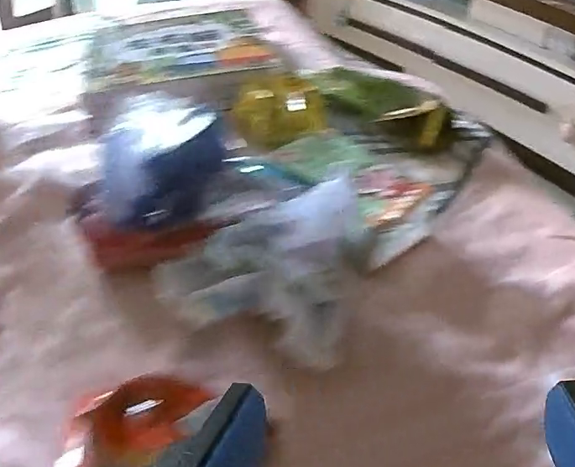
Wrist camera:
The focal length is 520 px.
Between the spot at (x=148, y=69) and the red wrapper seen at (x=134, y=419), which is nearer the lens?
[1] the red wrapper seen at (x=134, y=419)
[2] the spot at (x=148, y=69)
[1] the red wrapper seen at (x=134, y=419)
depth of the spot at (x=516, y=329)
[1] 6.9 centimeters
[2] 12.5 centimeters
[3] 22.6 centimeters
[3] 22.6 centimeters
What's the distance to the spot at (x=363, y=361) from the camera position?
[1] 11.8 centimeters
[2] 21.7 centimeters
[2] 21.7 centimeters
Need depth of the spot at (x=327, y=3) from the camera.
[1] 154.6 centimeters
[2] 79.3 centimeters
[1] 154.6 centimeters
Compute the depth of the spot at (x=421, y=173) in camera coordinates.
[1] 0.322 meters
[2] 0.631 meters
[1] 0.322 meters
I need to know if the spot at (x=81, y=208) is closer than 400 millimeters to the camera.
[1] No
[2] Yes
[2] Yes
